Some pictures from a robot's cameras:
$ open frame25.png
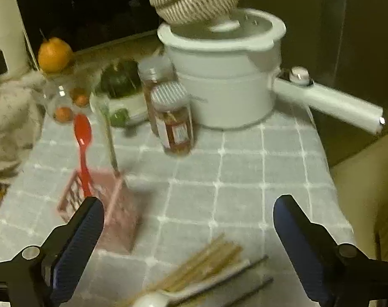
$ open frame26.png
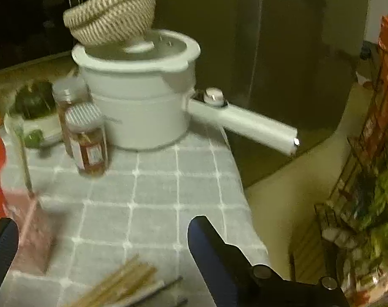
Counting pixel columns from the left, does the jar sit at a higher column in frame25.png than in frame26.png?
Yes
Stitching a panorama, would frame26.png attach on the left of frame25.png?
No
